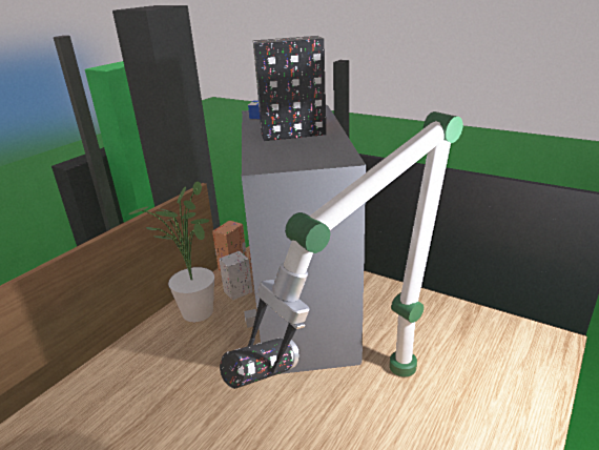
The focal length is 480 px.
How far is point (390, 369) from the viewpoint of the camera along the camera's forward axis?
48.88 inches

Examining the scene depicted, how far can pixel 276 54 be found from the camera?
1102 mm

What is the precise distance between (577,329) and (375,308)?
72.0cm

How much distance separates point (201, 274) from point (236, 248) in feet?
0.771

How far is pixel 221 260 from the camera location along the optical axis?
5.005ft

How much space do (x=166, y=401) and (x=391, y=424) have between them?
0.551 meters

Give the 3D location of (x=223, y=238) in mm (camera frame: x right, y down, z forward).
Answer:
(-257, 45, 1625)

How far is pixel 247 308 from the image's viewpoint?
1.509 meters

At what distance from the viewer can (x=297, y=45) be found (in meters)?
1.101

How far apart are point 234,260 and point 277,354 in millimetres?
686

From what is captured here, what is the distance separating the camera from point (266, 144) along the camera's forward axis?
1165 mm

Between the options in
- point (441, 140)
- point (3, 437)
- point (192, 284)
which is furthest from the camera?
point (192, 284)

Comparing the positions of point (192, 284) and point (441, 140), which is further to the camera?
point (192, 284)

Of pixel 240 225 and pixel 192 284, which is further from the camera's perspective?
pixel 240 225

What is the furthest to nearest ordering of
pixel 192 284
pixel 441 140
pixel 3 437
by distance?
pixel 192 284 > pixel 3 437 > pixel 441 140

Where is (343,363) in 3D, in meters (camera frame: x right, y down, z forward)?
(0.114, 0.363, 1.258)

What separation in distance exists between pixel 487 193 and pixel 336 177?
0.792 metres

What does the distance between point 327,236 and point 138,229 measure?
42.65 inches

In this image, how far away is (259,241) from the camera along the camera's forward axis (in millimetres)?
1065

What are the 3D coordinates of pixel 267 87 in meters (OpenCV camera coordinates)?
(-0.075, -0.319, 1.132)

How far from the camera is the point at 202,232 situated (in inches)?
50.93

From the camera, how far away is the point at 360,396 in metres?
1.172

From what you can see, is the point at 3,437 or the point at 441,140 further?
the point at 3,437
